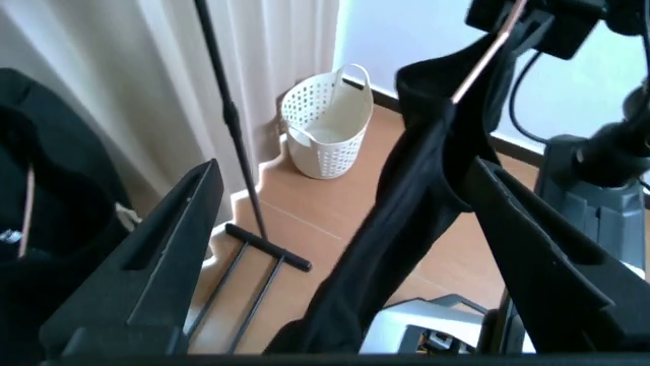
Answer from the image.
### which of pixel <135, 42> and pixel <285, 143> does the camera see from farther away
Pixel <285, 143>

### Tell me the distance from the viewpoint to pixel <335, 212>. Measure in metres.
Around 1.45m

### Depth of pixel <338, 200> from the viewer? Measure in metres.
Around 1.48m

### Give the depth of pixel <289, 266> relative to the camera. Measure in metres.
Around 1.32m

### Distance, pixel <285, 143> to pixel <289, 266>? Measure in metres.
Around 0.59m

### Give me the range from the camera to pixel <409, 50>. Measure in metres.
Around 1.48m

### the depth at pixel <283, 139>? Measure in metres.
Around 1.54m

